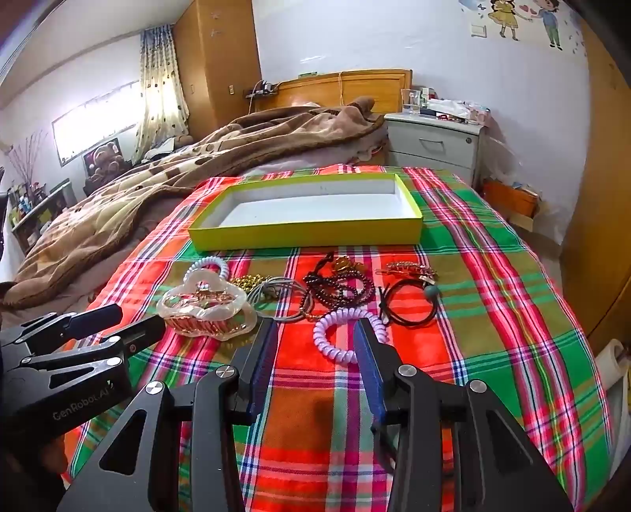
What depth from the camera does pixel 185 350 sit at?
0.580 feet

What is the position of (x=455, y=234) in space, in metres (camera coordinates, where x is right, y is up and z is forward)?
(0.173, 0.036, 0.260)

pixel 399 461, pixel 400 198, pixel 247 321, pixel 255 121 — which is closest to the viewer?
pixel 399 461

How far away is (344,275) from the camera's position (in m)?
0.226

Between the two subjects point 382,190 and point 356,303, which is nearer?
point 356,303

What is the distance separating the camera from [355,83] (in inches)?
46.43

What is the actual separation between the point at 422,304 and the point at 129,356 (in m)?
0.221

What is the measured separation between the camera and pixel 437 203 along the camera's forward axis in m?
0.328

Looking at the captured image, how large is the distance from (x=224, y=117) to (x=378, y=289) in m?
2.168

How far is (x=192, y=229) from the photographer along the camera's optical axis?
272mm

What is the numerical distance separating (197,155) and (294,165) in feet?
2.253

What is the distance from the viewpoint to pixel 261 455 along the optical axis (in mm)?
110

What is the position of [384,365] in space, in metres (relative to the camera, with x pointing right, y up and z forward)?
(0.026, -0.037, 0.080)

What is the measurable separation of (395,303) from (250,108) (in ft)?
7.433

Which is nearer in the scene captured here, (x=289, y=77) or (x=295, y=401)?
(x=295, y=401)

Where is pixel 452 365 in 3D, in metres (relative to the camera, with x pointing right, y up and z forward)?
(0.099, -0.072, 0.141)

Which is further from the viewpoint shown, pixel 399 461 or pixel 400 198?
pixel 400 198

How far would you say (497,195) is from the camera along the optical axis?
2.812 ft

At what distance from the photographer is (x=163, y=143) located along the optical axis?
6.471 feet

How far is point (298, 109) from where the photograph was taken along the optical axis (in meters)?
1.307

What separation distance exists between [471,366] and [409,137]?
3.127 ft

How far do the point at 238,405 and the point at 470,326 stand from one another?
182mm

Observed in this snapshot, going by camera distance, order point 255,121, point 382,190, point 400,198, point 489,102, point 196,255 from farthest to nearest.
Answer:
point 255,121, point 489,102, point 382,190, point 400,198, point 196,255
